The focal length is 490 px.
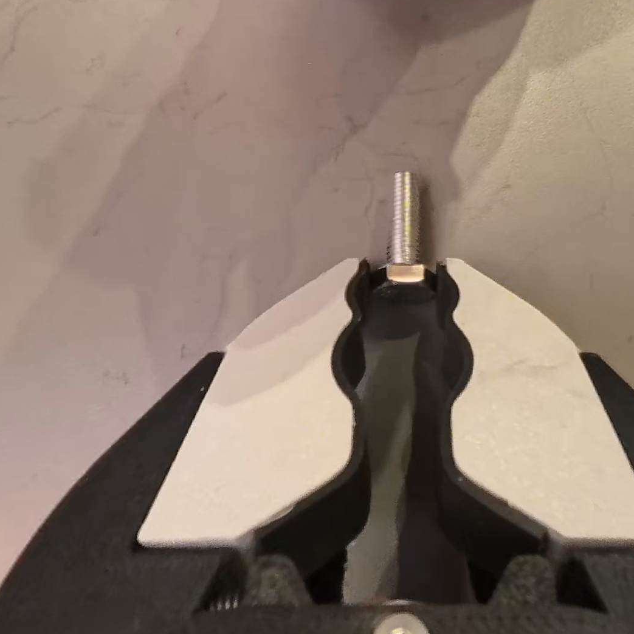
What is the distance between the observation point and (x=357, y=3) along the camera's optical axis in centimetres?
16.2

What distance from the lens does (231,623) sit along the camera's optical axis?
5.4 cm

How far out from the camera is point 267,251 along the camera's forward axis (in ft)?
0.505

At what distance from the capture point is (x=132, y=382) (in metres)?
0.154

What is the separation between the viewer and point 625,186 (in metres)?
0.137

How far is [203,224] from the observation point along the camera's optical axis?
0.520 feet

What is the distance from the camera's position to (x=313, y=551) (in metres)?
0.072

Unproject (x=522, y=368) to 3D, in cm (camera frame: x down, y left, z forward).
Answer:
(0.9, -3.8, 8.5)

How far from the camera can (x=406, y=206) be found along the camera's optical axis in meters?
0.140

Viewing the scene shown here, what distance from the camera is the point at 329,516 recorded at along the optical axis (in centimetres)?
7.0

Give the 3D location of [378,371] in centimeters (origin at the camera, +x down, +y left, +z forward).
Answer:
(1.6, -1.9, 14.2)
